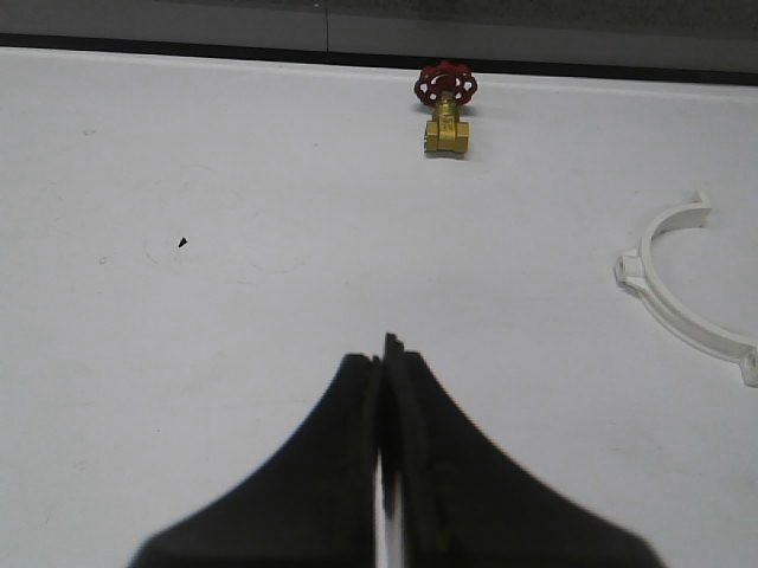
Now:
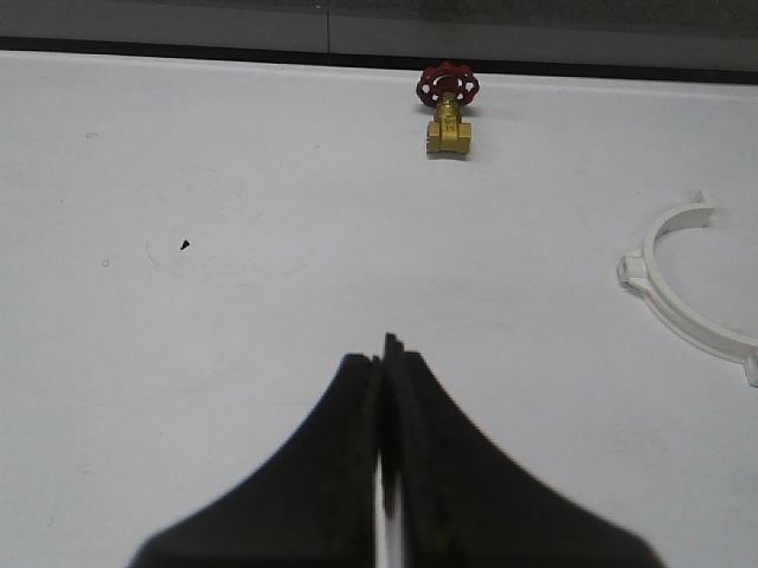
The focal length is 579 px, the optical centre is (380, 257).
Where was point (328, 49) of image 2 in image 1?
[327, 47]
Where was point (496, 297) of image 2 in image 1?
[494, 296]
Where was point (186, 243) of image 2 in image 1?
[184, 240]
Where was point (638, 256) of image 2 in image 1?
[635, 255]
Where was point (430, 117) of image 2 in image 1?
[428, 116]
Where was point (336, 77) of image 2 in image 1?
[335, 76]
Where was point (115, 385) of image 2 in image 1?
[112, 382]
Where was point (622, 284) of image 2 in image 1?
[619, 284]
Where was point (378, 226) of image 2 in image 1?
[376, 225]
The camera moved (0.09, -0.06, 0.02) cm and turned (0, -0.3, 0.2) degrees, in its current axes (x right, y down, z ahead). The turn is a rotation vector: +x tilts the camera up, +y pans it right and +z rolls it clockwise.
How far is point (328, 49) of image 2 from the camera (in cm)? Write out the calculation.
Match in image 1: (327, 47)
Lens distortion: small
Without the rotation = (327, 47) rotated by (0, 0.3, -0.2) degrees = (329, 47)
Shift in y = 47 − 49 = -2 px, too small to triangulate
Depth ≈ 54.9 cm
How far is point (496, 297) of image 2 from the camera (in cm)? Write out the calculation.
Match in image 1: (494, 296)
Lens distortion: small
Without the rotation = (494, 296) rotated by (0, 0.3, -0.2) degrees = (497, 296)
Shift in x = 497 − 496 = 1 px, too small to triangulate
Depth ≈ 38.6 cm
